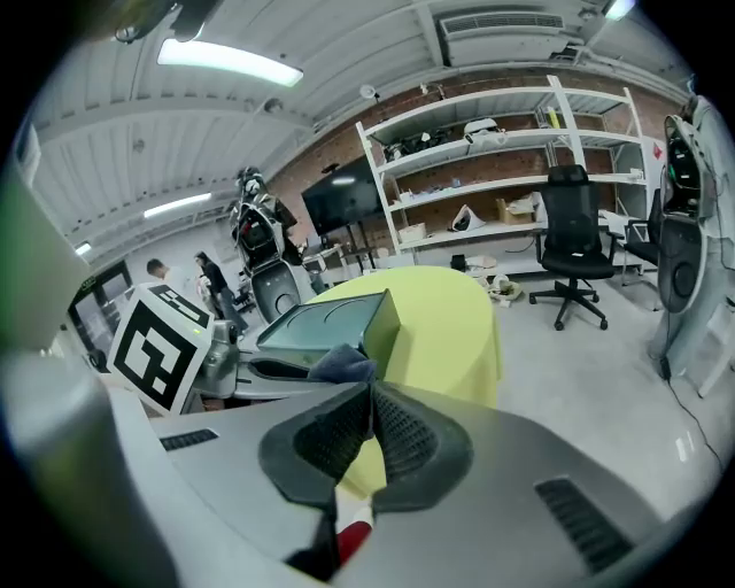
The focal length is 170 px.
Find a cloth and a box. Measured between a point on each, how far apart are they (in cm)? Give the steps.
Cloth: pixel (342, 364), depth ≈ 17.6 cm
Box: pixel (509, 219), depth ≈ 134.3 cm
Offset in the image plane ≈ 159.6 cm
Depth offset = 134.3 − 17.6 = 116.7 cm
Total distance = √(offset in the image plane² + depth offset²) = √(159.6² + 116.7²) = 197.7 cm
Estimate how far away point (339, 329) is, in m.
0.263
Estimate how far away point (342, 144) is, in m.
2.151
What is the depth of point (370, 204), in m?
2.044
